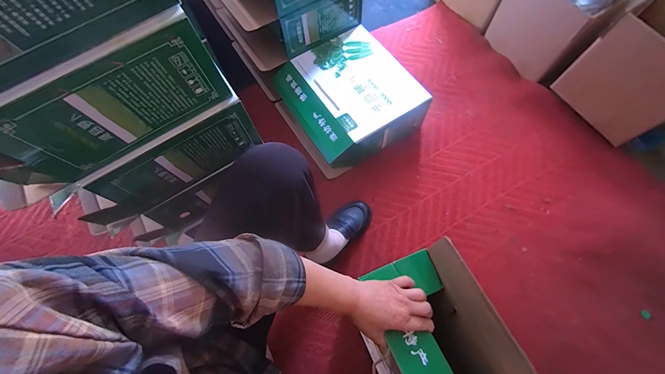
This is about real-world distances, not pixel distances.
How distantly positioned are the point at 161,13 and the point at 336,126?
49.9 cm

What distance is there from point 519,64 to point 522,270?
70.1 cm

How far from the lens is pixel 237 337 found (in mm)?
388

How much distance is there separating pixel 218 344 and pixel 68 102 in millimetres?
338

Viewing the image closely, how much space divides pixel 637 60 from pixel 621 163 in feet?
0.946

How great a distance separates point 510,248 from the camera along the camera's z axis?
0.764 metres

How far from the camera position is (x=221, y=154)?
524 mm

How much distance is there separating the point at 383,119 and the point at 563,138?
0.586 meters

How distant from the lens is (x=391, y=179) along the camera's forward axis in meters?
0.855

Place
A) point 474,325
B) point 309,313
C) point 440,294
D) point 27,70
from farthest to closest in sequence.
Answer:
point 309,313, point 440,294, point 474,325, point 27,70

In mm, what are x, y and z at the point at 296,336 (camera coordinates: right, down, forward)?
(-87, 366, 695)

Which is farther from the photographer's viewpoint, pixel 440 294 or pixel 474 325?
pixel 440 294

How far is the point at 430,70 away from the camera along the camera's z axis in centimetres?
101.8

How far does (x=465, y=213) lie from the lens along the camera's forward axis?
0.808m

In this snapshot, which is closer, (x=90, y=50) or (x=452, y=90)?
(x=90, y=50)

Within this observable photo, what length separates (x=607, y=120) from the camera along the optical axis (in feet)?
2.678

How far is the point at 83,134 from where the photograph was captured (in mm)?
361

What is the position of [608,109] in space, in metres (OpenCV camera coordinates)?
(0.780, -0.218, 0.803)

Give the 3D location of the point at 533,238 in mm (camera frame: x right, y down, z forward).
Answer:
(546, 139, 770)

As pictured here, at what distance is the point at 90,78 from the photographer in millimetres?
316

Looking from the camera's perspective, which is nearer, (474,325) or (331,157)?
(474,325)

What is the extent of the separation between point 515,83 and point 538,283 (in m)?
0.662

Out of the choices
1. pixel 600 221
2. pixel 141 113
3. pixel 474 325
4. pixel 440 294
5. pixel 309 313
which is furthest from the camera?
pixel 600 221
